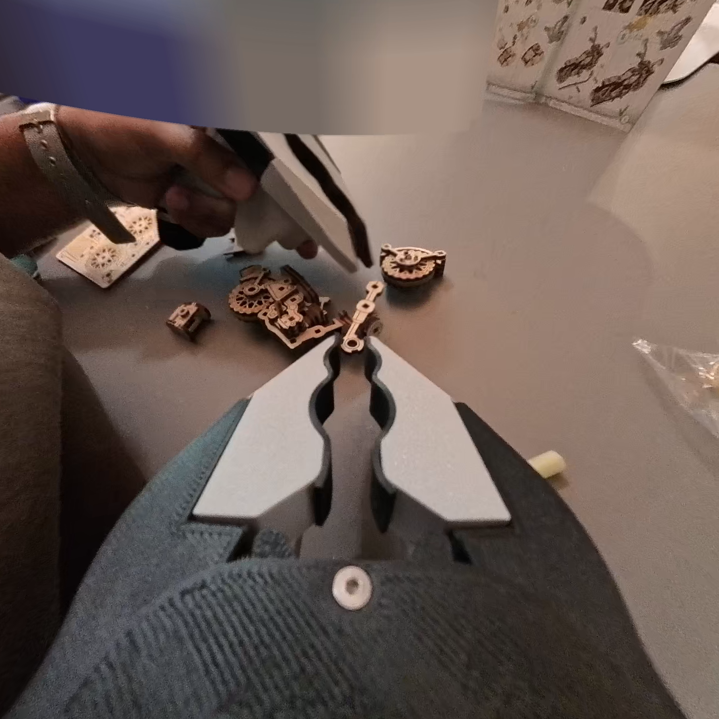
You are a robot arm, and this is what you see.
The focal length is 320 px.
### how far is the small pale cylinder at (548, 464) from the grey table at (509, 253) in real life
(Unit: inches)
That's roughly 5.7 in.

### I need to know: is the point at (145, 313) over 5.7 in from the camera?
yes

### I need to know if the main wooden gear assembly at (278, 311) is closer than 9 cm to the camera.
no

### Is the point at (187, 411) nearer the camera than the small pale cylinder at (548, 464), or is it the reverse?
The small pale cylinder at (548, 464) sits closer.

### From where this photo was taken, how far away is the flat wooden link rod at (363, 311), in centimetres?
The flat wooden link rod at (363, 311) sits about 16.0 cm away.

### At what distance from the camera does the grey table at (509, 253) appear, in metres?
It's about 0.224 m away.

